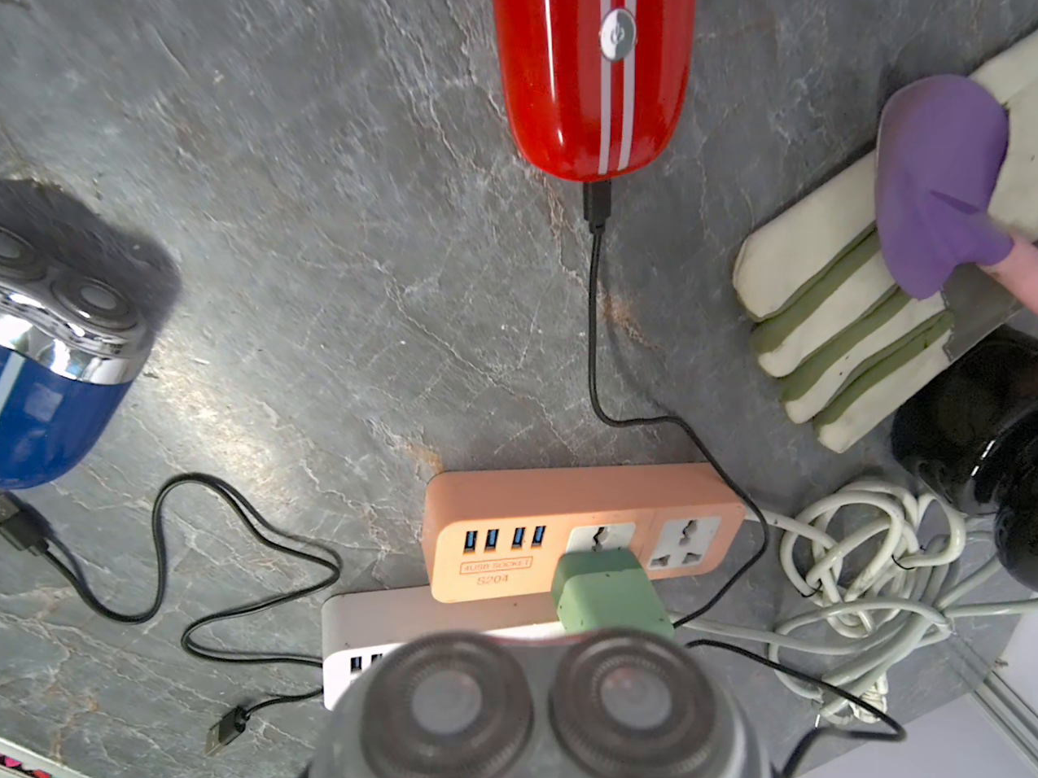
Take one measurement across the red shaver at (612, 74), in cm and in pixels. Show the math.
Actual size ≈ 5.3 cm
Endpoints: (501, 74), (689, 74)
Size in pixels = 689 - 501 = 188 px
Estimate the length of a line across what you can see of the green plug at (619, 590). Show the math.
Actual size ≈ 4.7 cm
Endpoints: (552, 588), (656, 592)
Size in pixels = sqrt((656 - 552)^2 + (592 - 588)^2) = 104 px
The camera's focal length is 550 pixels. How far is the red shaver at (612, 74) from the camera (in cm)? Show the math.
Distance from the camera = focal length * actual size / size in pixels = 550 * 5.3 / 188 = 15.5 cm
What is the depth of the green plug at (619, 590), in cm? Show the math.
Distance from the camera = focal length * actual size / size in pixels = 550 * 4.7 / 104 = 24.9 cm
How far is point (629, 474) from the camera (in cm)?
27.3
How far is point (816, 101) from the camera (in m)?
0.201
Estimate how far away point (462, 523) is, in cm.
22.9
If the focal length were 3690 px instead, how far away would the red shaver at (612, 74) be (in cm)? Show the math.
Distance from the camera = focal length * actual size / size in pixels = 3690 * 5.3 / 188 = 104.0 cm
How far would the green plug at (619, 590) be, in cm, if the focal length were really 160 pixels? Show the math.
Distance from the camera = focal length * actual size / size in pixels = 160 * 4.7 / 104 = 7.2 cm
